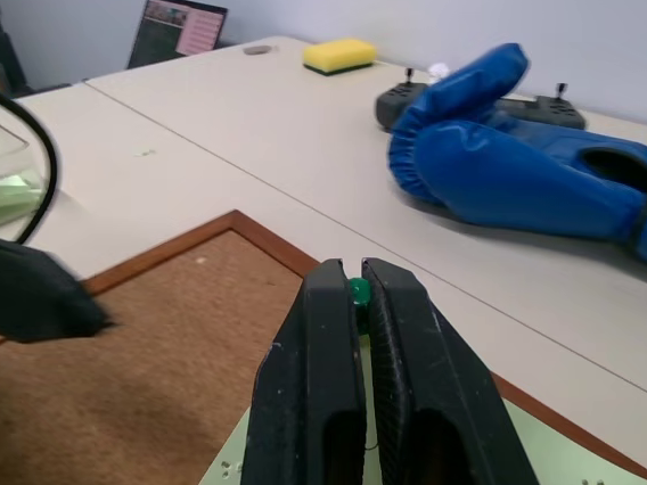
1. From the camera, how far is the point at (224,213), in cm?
The point at (224,213) sits about 36.9 cm away.
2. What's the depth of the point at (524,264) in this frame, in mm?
The depth is 304 mm.
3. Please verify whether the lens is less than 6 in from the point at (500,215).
No
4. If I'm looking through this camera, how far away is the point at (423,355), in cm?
6.7 cm from the camera.
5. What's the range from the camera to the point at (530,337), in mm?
252 mm, roughly.
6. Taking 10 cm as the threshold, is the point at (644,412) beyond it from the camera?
Yes
